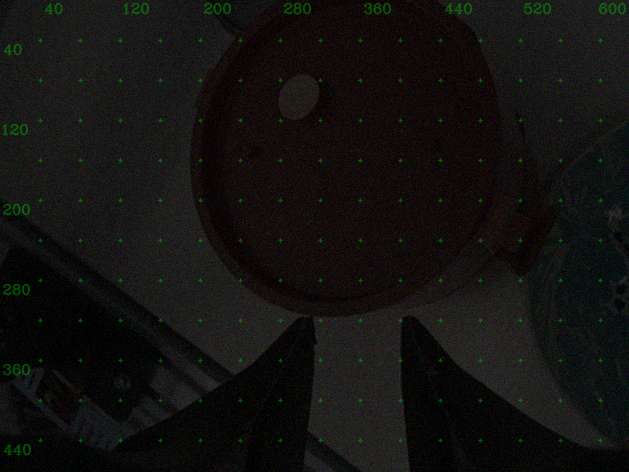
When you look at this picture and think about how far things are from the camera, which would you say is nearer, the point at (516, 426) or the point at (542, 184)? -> The point at (516, 426).
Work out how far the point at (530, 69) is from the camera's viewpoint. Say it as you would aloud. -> Thirty-seven centimetres.
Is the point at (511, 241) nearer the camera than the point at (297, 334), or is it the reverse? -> The point at (297, 334).
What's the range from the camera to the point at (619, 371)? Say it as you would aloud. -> Thirty-two centimetres.
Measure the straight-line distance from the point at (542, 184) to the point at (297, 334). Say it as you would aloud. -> Twenty-eight centimetres.
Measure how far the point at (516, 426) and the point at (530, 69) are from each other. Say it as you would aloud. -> Thirty-four centimetres.
